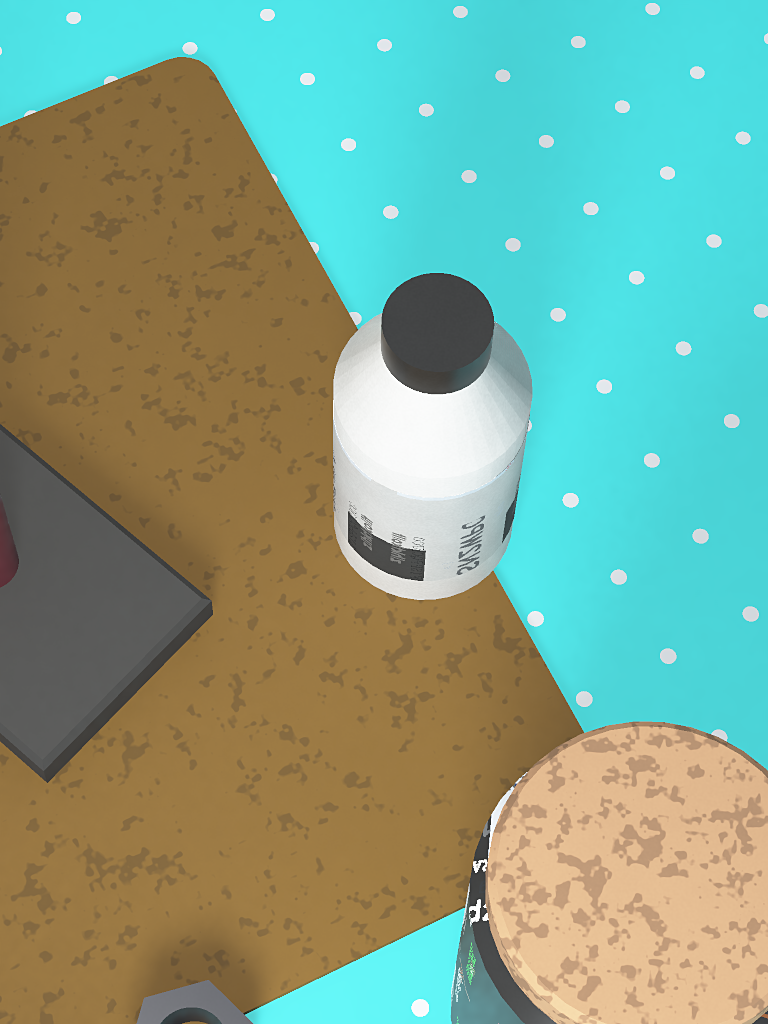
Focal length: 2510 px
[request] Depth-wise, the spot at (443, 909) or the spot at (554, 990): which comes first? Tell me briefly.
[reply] The spot at (554, 990), it seems.
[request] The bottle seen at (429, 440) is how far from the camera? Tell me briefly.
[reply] 26.9 inches.
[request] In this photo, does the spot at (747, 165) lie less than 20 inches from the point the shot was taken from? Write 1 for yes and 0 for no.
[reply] 0
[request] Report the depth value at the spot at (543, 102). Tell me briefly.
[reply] About 33.4 inches.
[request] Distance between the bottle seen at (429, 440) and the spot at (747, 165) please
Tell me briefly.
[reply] My estimate is 8.4 inches.
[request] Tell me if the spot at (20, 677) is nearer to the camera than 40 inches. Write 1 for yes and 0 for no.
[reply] 1
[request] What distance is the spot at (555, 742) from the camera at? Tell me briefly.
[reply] Close to 29.5 inches.
